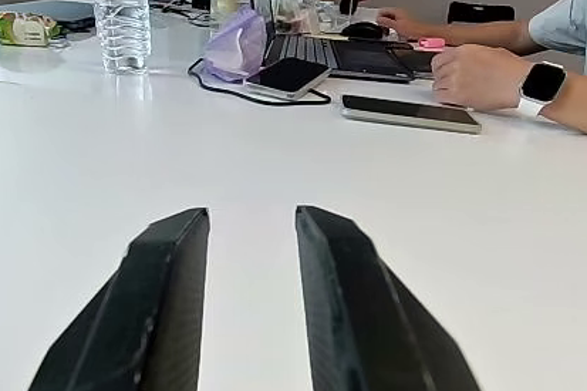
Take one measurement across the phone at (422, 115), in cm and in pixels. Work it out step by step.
Physical size ≈ 16.5 cm
Endpoints: (343, 106), (477, 122)
Apparent size = √((477 − 343)² + (122 − 106)²) = 135 px
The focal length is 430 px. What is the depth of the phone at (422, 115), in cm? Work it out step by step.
Distance = focal length × physical size / apparent size = 430 × 16.5 / 135 = 52.6 cm
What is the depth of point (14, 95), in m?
0.49
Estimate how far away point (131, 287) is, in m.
0.07
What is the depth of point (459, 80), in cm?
57.0
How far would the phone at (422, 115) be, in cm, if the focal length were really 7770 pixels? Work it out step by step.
Distance = focal length × physical size / apparent size = 7770 × 16.5 / 135 = 949.7 cm
